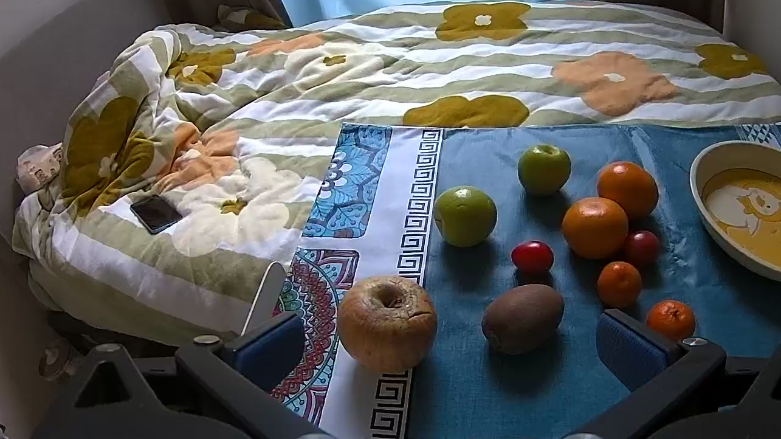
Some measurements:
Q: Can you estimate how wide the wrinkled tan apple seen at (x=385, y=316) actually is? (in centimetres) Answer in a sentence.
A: For the wrinkled tan apple seen at (x=385, y=316), the width is 6.8cm.
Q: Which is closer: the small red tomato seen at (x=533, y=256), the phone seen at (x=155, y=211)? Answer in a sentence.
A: In the comparison between the small red tomato seen at (x=533, y=256) and the phone seen at (x=155, y=211), the closer to the camera is the small red tomato.
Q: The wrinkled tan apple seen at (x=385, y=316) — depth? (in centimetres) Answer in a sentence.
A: The wrinkled tan apple seen at (x=385, y=316) appears at a camera distance of 29.3cm.
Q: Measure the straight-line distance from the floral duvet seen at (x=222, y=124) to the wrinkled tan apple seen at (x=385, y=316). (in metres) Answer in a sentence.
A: The floral duvet seen at (x=222, y=124) and the wrinkled tan apple seen at (x=385, y=316) sit about 0.922m from each other.
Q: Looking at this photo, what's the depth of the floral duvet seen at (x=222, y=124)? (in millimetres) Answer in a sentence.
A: The depth of the floral duvet seen at (x=222, y=124) is 1003mm.
